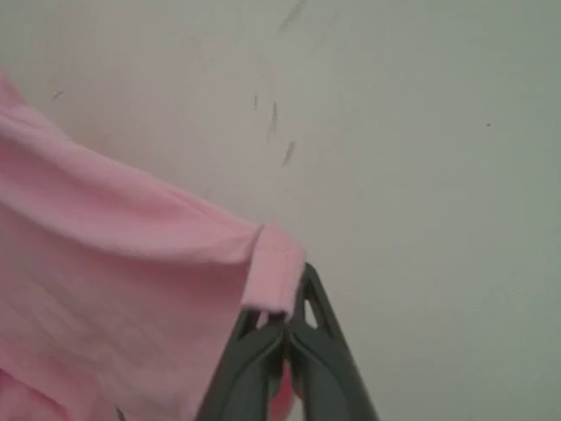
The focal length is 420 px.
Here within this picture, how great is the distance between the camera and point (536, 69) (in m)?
0.173

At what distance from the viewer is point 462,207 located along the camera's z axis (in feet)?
0.658

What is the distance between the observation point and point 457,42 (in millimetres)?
182

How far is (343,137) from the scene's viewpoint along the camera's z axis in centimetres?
21.2

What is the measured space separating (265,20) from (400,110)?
0.105 metres

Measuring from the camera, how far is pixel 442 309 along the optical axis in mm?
220

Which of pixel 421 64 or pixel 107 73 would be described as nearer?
pixel 421 64

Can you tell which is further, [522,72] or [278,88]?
[278,88]

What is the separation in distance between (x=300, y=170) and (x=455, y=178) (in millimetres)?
78

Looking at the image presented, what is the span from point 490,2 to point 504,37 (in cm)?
1.6

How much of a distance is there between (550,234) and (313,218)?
0.114m

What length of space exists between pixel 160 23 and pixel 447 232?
0.796 feet

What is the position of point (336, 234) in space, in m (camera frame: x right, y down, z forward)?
(0.031, 0.013, 0.230)

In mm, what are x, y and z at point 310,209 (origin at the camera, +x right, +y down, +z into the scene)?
(16, 0, 232)

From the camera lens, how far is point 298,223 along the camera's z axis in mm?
237

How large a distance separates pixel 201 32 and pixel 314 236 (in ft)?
0.520

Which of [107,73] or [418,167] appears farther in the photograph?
[107,73]

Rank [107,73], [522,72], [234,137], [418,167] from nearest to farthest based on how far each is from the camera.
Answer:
[522,72] → [418,167] → [234,137] → [107,73]

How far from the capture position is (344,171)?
0.712ft

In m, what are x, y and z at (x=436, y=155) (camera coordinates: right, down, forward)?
(0.074, -0.026, 0.198)

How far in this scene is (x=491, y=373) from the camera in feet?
0.724

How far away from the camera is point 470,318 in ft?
0.708

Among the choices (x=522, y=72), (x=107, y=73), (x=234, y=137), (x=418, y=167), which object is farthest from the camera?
(x=107, y=73)
